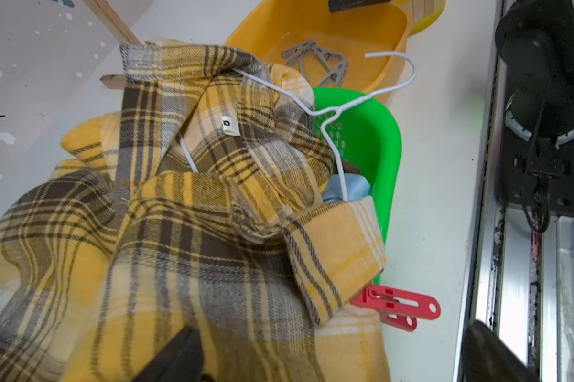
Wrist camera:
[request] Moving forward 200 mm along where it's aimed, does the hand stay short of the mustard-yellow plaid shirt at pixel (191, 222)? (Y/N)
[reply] N
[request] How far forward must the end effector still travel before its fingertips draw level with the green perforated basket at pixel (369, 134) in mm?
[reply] about 200 mm
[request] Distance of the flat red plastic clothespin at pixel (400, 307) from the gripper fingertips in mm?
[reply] about 105 mm
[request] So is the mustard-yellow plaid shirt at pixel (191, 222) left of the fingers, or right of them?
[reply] left
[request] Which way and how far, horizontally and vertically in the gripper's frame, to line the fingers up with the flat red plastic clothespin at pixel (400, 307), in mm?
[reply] 43 mm to the right and 69 mm down
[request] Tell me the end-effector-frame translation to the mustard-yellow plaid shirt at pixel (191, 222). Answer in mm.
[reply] 72 mm to the left, 21 mm down and 78 mm forward
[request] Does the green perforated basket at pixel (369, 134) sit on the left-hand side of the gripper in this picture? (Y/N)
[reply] N
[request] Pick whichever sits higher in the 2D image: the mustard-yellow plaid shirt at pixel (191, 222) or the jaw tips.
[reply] the mustard-yellow plaid shirt at pixel (191, 222)
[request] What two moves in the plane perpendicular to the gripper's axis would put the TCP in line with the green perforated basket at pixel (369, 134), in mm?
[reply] 39 mm to the right and 25 mm down
